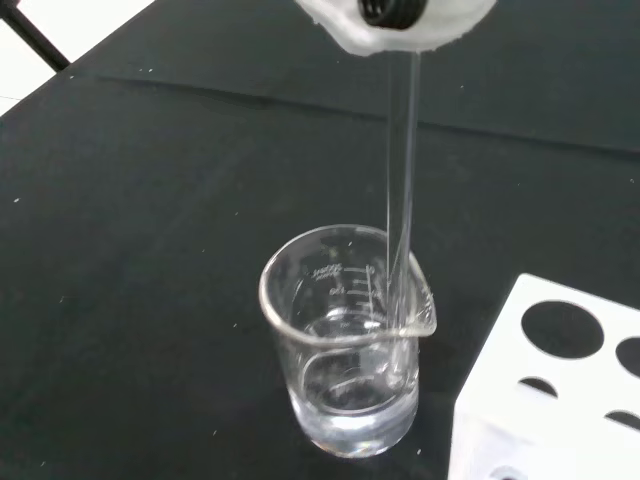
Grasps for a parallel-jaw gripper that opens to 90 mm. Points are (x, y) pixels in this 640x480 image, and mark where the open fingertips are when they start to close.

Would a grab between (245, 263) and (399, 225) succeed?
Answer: No

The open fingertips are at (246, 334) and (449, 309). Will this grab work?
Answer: Yes

